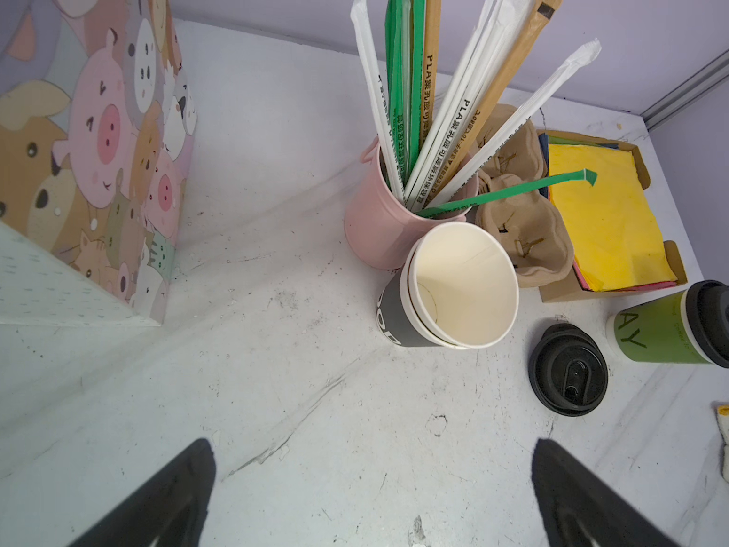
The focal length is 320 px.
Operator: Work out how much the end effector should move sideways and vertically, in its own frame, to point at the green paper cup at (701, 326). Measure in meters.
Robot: Right 0.337 m / down 0.103 m.
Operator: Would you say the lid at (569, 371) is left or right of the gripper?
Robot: Right.
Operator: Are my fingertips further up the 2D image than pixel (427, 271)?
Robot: No.
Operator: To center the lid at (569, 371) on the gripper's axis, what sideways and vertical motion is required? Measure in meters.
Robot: Right 0.216 m / down 0.162 m.
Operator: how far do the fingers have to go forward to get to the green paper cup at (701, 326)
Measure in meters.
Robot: 0.211 m.
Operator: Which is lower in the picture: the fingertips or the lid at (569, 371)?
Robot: The fingertips.
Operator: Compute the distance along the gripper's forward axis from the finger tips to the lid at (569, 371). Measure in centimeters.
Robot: 21.2 cm.
